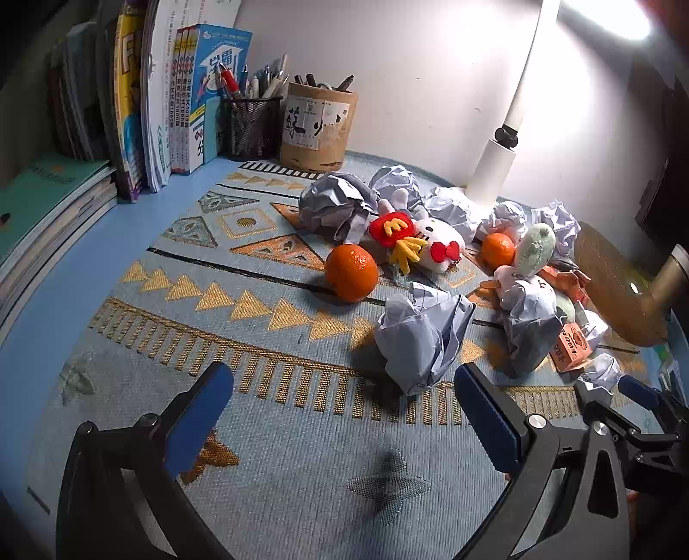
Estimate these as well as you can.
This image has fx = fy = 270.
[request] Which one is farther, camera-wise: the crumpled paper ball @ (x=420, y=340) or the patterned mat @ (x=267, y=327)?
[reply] the patterned mat
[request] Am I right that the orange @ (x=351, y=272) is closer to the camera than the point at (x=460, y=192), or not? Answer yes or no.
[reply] yes
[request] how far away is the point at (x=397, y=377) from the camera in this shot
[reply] 13.4 centimeters
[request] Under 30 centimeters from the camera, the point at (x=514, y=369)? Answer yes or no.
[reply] yes
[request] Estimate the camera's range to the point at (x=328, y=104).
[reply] 27.1 centimeters
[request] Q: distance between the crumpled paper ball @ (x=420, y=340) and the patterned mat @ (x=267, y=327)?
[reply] 9.4 centimeters
